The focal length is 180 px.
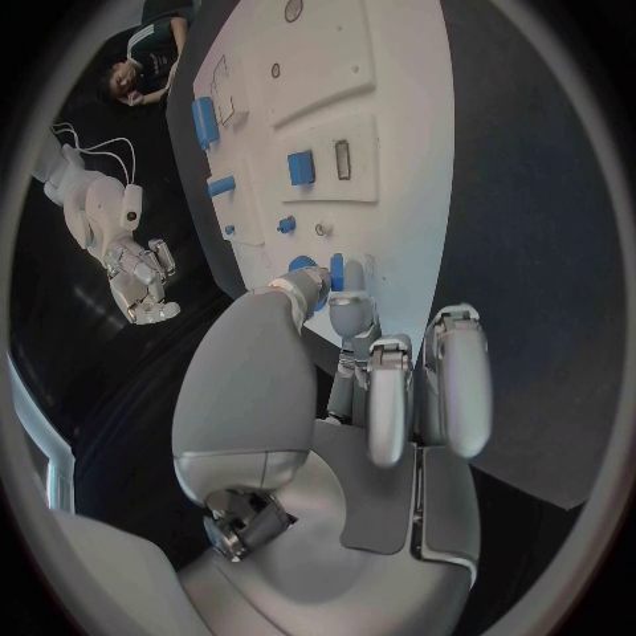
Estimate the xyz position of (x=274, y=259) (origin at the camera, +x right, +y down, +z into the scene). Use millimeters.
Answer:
(-68, -70, 259)

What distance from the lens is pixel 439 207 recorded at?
9.7 cm

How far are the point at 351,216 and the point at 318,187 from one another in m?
0.036

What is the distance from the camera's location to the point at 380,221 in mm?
131

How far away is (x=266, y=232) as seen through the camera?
0.239 m

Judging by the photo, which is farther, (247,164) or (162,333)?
(162,333)

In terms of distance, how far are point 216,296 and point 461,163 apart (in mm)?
1351

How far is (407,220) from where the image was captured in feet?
0.384

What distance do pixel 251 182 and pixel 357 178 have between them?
160 millimetres

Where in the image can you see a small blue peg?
[338,272]

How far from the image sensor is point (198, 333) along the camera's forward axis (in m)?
0.893

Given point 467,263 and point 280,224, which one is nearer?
point 467,263

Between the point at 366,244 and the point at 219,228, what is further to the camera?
the point at 219,228

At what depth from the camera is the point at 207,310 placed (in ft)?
3.416

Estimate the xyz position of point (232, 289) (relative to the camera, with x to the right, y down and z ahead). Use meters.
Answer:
(-0.275, -0.069, 0.520)

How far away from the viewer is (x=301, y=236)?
0.651 ft

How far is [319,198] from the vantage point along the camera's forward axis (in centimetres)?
14.8

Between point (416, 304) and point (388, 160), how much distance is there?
96 mm
